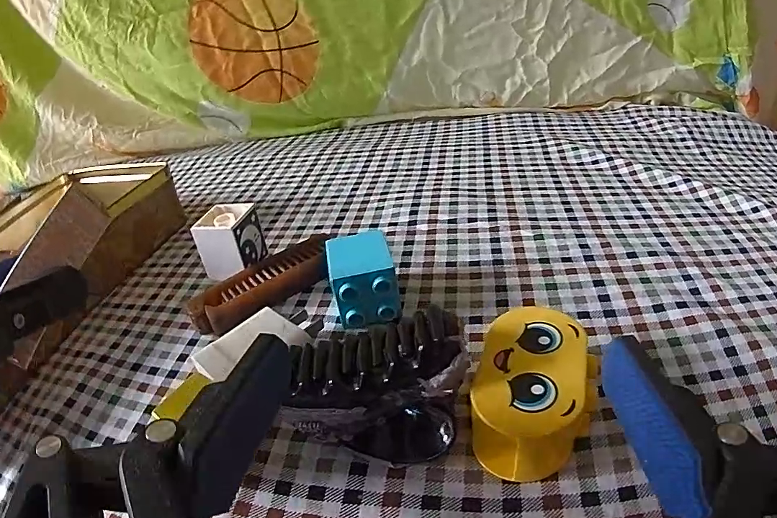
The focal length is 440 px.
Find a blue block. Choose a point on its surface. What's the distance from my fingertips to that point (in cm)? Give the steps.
Where the fingertips would meet: at (448, 340), depth ≈ 12.9 cm
Blue block: at (364, 277), depth ≈ 20.3 cm
Forward = object depth - fingertip depth = 20.3 - 12.9 = 7.4 cm
Right of the fingertips ≈ -3.8 cm
Down from the fingertips ≈ -0.9 cm
Straight-line distance = √(forward² + right² + down²) = √(7.4² + (-3.8)² + (-0.9)²) = 8.4 cm
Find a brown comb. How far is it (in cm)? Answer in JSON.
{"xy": [260, 284], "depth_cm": 22.6}
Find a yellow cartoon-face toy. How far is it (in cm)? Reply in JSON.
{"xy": [533, 385], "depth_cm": 13.7}
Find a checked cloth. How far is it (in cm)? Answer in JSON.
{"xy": [656, 241], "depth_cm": 25.9}
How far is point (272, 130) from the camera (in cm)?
50.0
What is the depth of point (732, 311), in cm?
19.3
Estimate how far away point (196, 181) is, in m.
0.413
